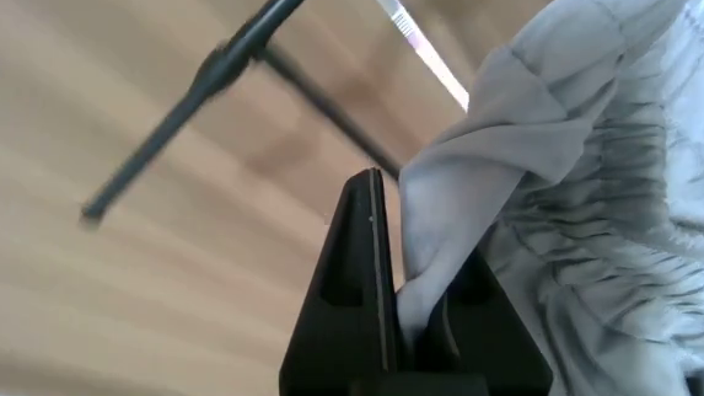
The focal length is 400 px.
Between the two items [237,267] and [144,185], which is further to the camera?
[237,267]

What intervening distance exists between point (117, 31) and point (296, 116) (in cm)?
31.3

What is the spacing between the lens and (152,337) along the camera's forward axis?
1.106 meters

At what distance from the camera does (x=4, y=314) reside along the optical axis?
36.89 inches

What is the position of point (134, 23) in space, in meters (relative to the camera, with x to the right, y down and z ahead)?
(-0.325, -0.260, 0.602)

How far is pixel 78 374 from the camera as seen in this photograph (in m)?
1.121

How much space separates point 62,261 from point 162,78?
520 mm

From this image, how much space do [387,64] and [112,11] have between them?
17.35 inches

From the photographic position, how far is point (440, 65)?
2.387 feet

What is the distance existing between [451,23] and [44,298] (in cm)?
106.9

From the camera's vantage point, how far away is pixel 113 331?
1059mm

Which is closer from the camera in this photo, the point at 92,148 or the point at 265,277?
the point at 92,148

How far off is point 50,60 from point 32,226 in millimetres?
381

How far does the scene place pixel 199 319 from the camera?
1095 mm

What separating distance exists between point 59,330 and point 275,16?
1.057 meters

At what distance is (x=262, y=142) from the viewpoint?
2.581 ft

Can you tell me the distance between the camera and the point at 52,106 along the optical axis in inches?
26.74

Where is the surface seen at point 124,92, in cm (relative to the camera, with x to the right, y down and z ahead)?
(-35.9, -16.6, 63.7)

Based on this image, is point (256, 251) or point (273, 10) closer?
point (273, 10)

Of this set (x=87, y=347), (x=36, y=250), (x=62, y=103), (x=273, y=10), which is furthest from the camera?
(x=87, y=347)

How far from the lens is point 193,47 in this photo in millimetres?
641

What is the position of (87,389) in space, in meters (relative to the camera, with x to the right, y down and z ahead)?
(-0.775, 0.561, 1.173)

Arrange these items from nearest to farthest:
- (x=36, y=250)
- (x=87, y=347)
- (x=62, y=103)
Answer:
(x=62, y=103) < (x=36, y=250) < (x=87, y=347)
